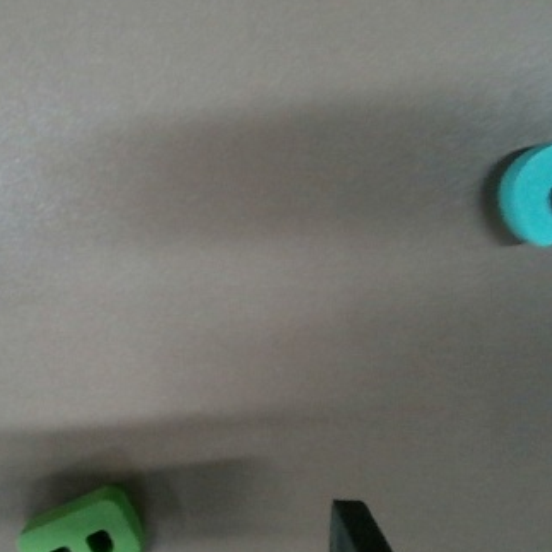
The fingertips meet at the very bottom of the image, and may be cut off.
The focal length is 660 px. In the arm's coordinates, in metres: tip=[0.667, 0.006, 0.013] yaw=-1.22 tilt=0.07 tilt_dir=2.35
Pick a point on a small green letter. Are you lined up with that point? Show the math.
Small green letter: pixel (79, 546)
Where the gripper would land: (141, 509)
Offset right in the image ≈ -0.016 m
Offset up in the image ≈ -0.008 m
Image right, in the arm's axes = (cos(yaw), sin(yaw)) = (cos(-1.22), sin(-1.22)) = (0.344, -0.939)
Image up, in the arm's axes = (-sin(yaw), cos(yaw)) = (0.939, 0.344)
Move = offset right × image right + offset up × image up = -0.016 × (0.344, -0.939) + (-0.008) × (0.939, 0.344) = (-0.013, 0.012) m
Target = tip + move = (0.667, 0.006) + (-0.013, 0.012) = (0.654, 0.018) m
Length of the move = √((-0.013)² + 0.012²) = 0.018 m
Lined up (within 0.02 m)? 0.018 < 0.02, so yes
